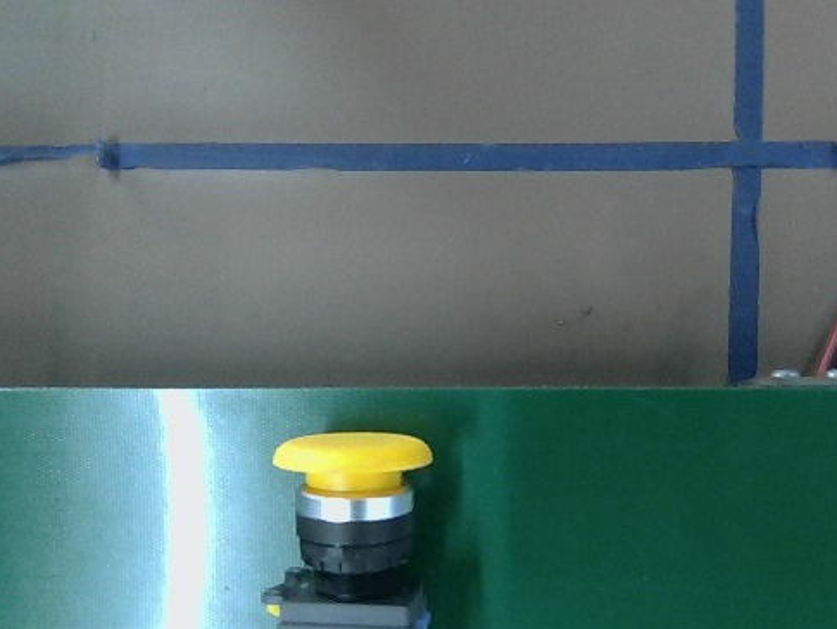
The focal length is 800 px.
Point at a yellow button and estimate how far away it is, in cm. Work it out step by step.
Position in the image: (352, 465)
Edge pixels: (275, 464), (428, 464)
Apparent span = 428 − 275 = 153 px
Actual span ≈ 4.2 cm
Depth = focal length × actual span / apparent span = 800 × 4.2 / 153 = 22.0 cm
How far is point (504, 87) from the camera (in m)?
0.295
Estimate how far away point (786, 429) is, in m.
0.216
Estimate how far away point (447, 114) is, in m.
0.297
